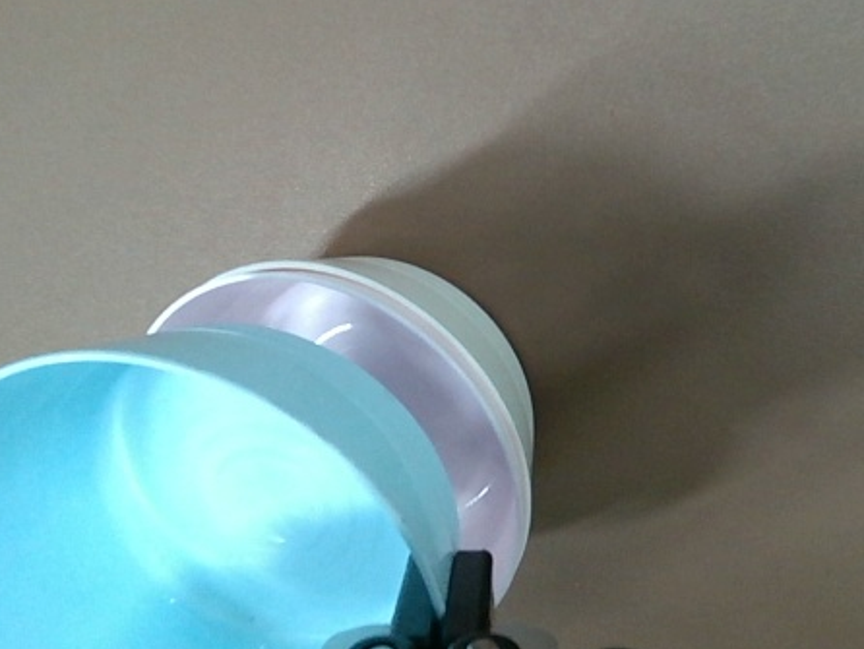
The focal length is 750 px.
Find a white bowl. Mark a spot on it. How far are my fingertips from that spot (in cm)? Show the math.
Where the fingertips would meet: at (451, 593), depth ≈ 16.4 cm
White bowl: at (481, 361), depth ≈ 19.6 cm
Forward = object depth − fingertip depth = 19.6 − 16.4 = 3.2 cm
Right of the fingertips ≈ 0.6 cm
Down from the fingertips ≈ -4.9 cm
Distance = √(forward² + right² + down²) = √(3.2² + 0.6² + (-4.9)²) = 5.9 cm
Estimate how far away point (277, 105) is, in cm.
22.3
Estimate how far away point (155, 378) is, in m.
0.165
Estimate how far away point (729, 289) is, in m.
0.202
